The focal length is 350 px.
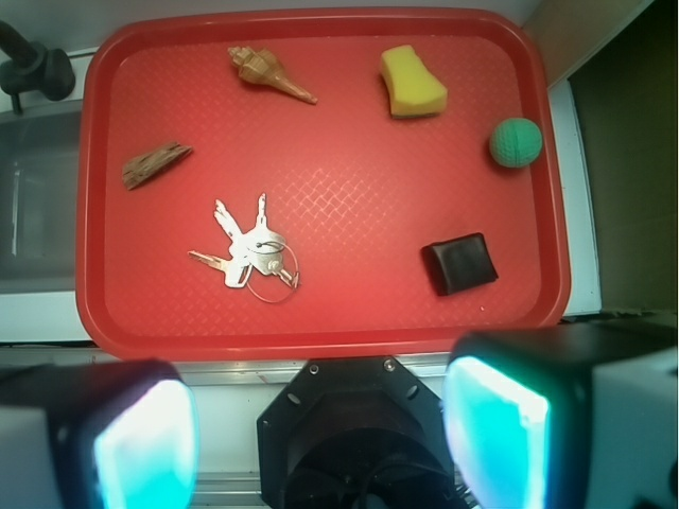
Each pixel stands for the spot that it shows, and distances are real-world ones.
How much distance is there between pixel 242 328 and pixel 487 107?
29.2cm

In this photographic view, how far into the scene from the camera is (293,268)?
294 millimetres

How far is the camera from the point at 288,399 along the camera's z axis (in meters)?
0.263

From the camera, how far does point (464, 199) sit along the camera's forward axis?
300 mm

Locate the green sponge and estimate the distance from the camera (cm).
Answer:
[413, 83], 27.8 cm

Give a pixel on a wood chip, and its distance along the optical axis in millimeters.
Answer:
(155, 164), 289 millimeters

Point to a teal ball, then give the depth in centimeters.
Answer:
(517, 141), 27.0 centimeters

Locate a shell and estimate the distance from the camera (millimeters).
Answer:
(270, 72), 289 millimeters

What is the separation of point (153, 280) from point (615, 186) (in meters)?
0.405

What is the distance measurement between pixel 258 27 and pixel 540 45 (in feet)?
0.845

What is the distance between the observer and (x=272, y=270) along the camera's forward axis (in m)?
0.292

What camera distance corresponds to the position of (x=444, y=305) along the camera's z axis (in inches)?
11.51

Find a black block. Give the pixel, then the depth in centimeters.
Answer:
[459, 263], 27.1 centimeters

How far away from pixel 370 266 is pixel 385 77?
160mm

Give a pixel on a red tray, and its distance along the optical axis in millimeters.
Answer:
(318, 318), 292 millimeters

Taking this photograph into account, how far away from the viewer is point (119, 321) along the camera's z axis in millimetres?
291

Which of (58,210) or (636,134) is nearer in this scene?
(636,134)

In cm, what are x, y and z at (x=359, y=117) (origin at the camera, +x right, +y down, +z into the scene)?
(3.3, -12.6, 30.7)

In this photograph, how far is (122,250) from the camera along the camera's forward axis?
29.6cm

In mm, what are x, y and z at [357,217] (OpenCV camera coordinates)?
(29, -35, 298)

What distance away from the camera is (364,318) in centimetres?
29.2

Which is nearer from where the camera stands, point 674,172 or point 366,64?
point 674,172
